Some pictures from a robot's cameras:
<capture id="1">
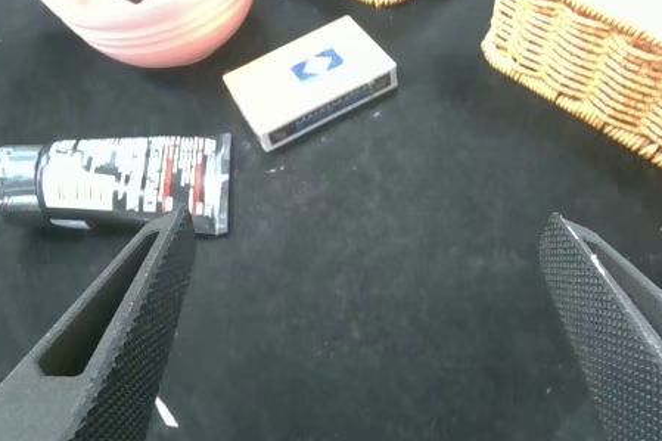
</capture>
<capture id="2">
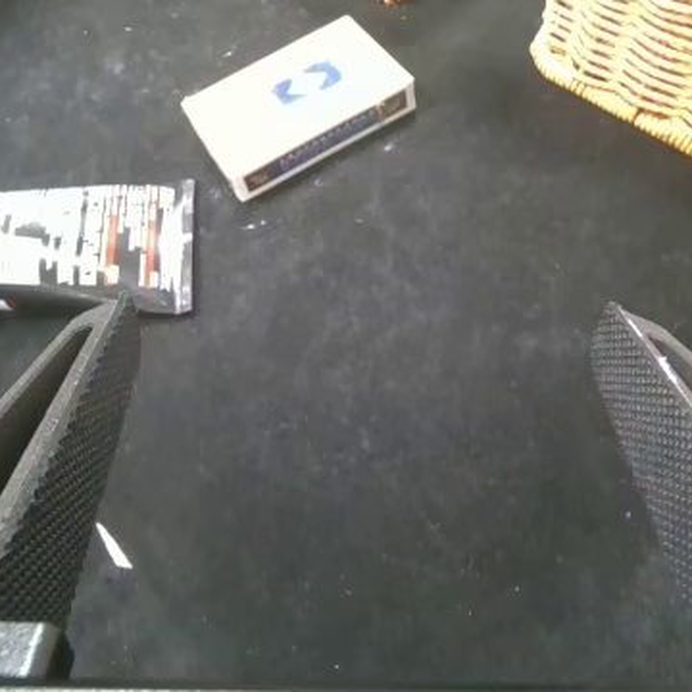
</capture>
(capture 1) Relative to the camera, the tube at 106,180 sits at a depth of 267 millimeters.
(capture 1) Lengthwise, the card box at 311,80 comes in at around 98 millimeters.
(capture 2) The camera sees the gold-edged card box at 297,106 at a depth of 289 millimeters.
